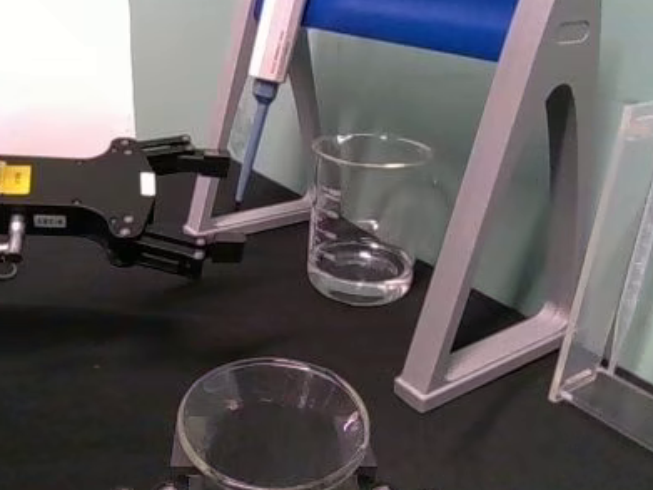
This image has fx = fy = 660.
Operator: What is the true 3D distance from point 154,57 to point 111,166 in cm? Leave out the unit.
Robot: 64.6
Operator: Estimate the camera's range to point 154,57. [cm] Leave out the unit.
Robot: 95.9
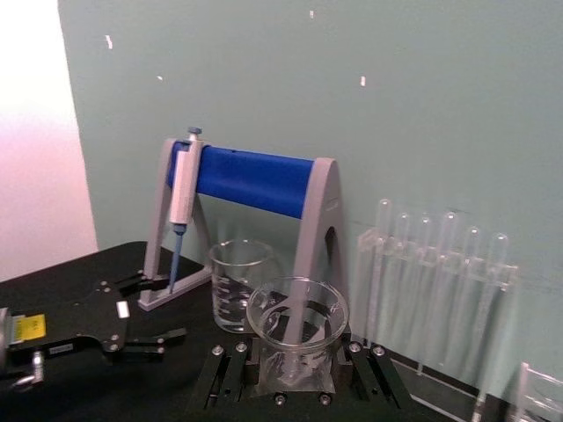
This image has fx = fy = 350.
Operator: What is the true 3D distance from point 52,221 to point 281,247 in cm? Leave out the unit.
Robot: 68.9
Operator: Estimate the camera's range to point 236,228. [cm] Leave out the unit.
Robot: 63.4
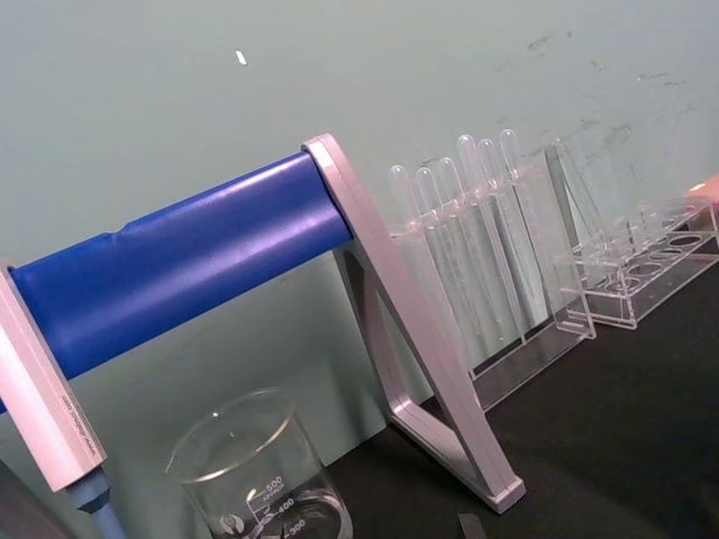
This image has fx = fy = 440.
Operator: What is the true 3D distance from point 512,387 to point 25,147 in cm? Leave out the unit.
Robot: 47.3
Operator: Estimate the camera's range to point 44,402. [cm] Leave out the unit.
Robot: 20.6
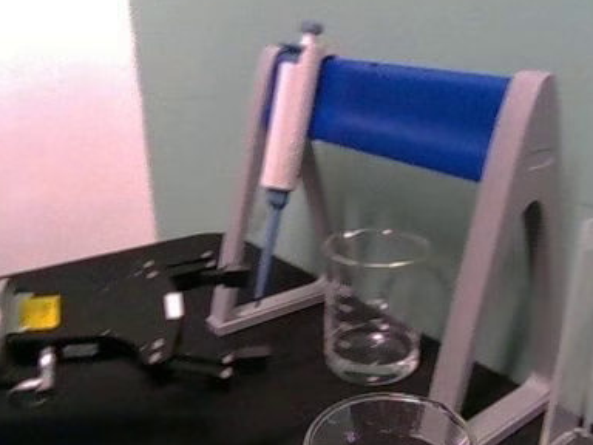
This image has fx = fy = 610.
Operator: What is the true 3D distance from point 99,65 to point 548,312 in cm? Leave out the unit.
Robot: 80.4
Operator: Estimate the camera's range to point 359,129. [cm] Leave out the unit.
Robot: 47.8
